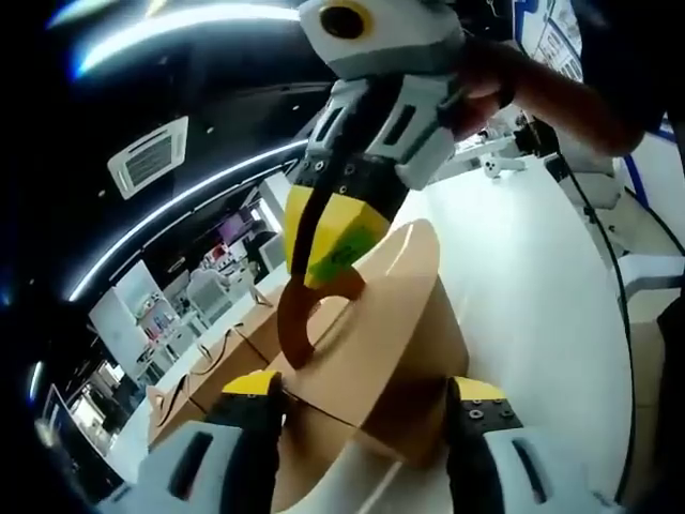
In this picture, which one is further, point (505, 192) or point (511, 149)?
point (511, 149)

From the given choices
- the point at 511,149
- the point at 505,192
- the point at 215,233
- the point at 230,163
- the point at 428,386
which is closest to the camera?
the point at 428,386

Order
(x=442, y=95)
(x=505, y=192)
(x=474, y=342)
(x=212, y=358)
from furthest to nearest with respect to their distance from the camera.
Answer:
1. (x=505, y=192)
2. (x=212, y=358)
3. (x=474, y=342)
4. (x=442, y=95)

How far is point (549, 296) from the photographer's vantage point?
0.150 meters

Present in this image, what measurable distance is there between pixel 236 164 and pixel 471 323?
4.442 meters

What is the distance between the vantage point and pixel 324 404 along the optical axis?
84 mm

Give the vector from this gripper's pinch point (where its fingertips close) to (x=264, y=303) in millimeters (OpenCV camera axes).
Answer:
(-114, -17, 136)

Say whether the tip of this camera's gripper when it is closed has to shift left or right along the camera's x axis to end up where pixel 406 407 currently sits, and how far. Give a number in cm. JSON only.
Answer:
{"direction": "right", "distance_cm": 2.3}

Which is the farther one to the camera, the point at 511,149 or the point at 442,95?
the point at 511,149

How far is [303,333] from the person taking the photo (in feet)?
0.376

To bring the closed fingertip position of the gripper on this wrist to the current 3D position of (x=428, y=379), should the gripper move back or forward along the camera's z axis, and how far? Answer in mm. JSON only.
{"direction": "back", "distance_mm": 21}

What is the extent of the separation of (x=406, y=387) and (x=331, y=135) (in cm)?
12.9

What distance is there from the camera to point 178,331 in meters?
2.179

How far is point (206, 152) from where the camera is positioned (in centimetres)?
231.3

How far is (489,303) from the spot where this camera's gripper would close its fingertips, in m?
0.147

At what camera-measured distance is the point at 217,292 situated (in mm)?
2271

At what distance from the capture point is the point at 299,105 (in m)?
2.841

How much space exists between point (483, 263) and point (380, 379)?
0.228 meters

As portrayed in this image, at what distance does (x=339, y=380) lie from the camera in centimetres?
9.2

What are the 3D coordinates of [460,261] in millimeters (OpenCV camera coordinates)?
(136, -20, 283)

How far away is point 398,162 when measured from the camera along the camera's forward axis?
0.083 meters

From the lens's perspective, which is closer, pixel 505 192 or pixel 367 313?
pixel 367 313

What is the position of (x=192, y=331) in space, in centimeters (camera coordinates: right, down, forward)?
(-222.1, 72.7, 232.0)

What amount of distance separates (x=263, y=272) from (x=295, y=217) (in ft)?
7.555

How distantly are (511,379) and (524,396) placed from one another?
0.019 metres

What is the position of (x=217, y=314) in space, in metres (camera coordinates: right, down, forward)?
(-1.673, 0.445, 2.257)

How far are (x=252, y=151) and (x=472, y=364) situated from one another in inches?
177.58
